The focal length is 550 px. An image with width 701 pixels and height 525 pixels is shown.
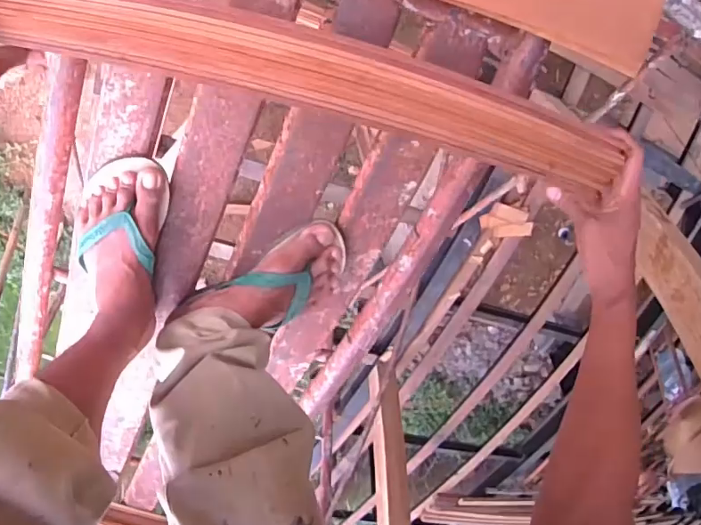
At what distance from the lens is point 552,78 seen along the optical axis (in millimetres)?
2303

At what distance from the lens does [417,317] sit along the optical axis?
94.39 inches

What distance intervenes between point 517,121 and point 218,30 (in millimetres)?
256

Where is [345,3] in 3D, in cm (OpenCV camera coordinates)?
(0.8, -23.5, 47.1)

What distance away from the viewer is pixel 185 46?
37.1 centimetres

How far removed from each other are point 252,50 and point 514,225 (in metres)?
1.931

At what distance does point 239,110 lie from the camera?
1.728ft

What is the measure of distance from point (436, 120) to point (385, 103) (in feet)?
0.147

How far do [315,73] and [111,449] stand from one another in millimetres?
759

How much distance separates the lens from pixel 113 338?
53.9 cm

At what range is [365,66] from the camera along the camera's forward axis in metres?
0.401

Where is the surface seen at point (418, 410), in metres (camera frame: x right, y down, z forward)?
(0.481, 0.948, 3.487)

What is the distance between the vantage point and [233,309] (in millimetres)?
594

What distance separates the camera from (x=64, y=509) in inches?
12.82

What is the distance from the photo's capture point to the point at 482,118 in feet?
1.431

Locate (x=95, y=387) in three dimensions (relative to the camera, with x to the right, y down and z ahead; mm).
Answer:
(-253, 134, 508)
